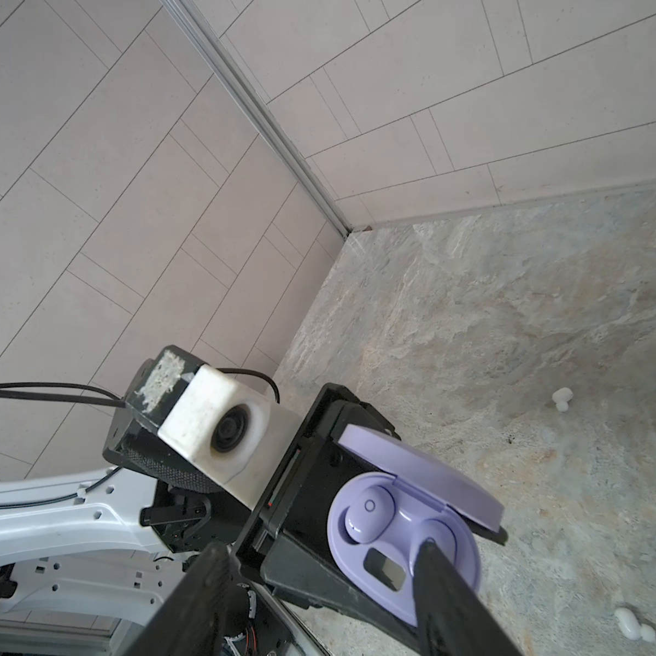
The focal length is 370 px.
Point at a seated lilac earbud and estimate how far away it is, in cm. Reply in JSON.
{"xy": [371, 511], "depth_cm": 14.6}
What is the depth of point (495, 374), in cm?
51.6
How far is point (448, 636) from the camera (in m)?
0.068
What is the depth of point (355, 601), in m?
0.140
